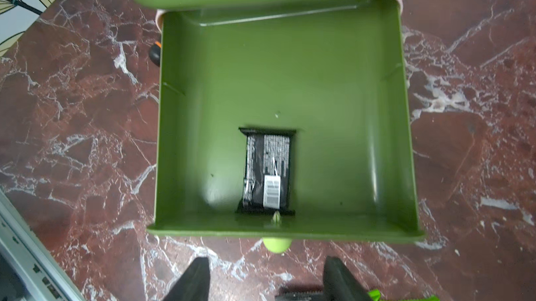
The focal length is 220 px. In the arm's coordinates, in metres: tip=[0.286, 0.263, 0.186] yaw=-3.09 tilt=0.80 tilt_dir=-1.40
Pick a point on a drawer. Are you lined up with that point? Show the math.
Drawer: pixel (296, 83)
Going straight down, the gripper lands at: (278, 249)
Gap right in the image ≈ 0.019 m
Gap up in the image ≈ 0.140 m
Image right, in the arm's axes = (cos(yaw), sin(yaw)) = (cos(-3.09), sin(-3.09)) = (-0.999, -0.052)
Image up, in the arm's axes = (-sin(yaw), cos(yaw)) = (0.052, -0.999)
Move = gap right × image right + gap up × image up = 0.019 × (-0.999, -0.052) + 0.140 × (0.052, -0.999) = (-0.012, -0.141) m
Target = tip + move = (0.286, 0.263) + (-0.012, -0.141) = (0.274, 0.122) m
Length of the move = √((-0.012)² + (-0.141)²) = 0.142 m
Lined up (within 0.02 m)? 0.142 ≥ 0.02, so no
